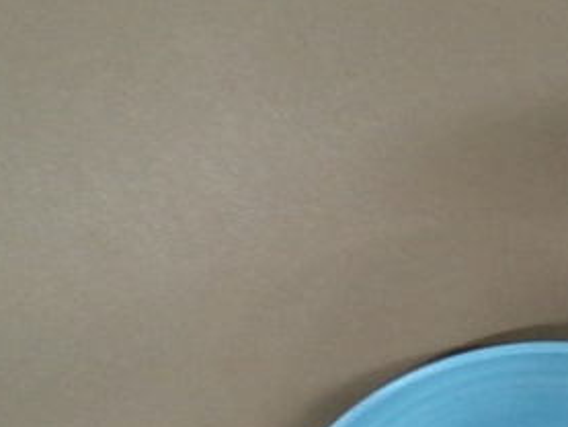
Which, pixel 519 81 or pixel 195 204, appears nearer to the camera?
pixel 519 81

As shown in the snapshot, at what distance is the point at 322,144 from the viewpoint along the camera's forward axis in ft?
0.881

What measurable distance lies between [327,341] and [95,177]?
0.096m

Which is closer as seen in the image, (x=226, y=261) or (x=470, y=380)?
(x=470, y=380)

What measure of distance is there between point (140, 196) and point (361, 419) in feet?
0.349

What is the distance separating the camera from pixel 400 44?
10.28 inches

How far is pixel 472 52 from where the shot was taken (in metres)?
0.256

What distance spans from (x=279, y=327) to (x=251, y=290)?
0.016 meters

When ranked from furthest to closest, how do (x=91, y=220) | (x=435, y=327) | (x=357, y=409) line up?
(x=91, y=220), (x=435, y=327), (x=357, y=409)

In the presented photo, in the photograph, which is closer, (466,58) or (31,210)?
(466,58)

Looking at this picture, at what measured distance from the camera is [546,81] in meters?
0.252

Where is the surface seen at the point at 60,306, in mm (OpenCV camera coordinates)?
(-77, 34, 292)

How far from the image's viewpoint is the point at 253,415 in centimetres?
28.0

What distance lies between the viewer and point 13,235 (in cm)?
29.3

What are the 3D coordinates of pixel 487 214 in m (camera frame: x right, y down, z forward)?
(0.067, 0.000, 0.258)

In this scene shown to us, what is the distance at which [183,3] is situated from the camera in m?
0.275

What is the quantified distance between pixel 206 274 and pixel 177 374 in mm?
38

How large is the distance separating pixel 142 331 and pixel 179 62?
0.092 metres

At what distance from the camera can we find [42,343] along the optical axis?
29.4cm

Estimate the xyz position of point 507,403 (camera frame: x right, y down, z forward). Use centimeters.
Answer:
(7.5, 6.3, 25.4)

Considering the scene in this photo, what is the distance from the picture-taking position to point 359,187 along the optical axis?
0.267 m

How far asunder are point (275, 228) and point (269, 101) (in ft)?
0.136

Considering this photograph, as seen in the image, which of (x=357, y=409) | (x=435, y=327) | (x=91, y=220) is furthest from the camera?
(x=91, y=220)
